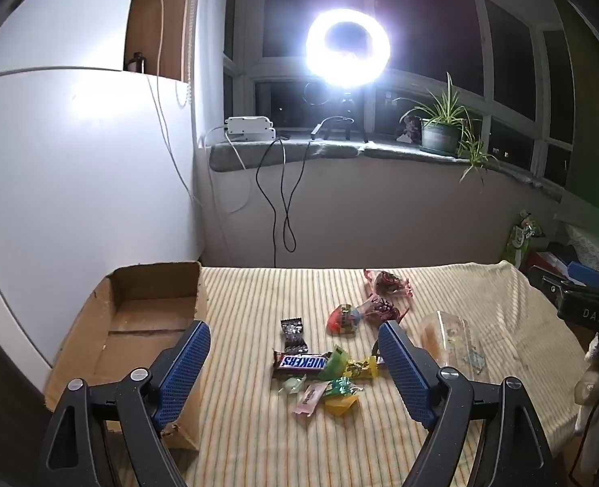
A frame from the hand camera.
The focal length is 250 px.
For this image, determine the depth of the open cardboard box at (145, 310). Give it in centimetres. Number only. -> 31.9
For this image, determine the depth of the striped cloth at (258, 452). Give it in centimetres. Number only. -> 16.6
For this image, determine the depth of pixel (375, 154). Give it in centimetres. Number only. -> 65.2
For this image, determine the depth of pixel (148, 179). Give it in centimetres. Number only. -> 42.6
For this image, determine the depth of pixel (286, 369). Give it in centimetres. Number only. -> 24.2
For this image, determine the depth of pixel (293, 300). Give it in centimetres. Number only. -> 37.1
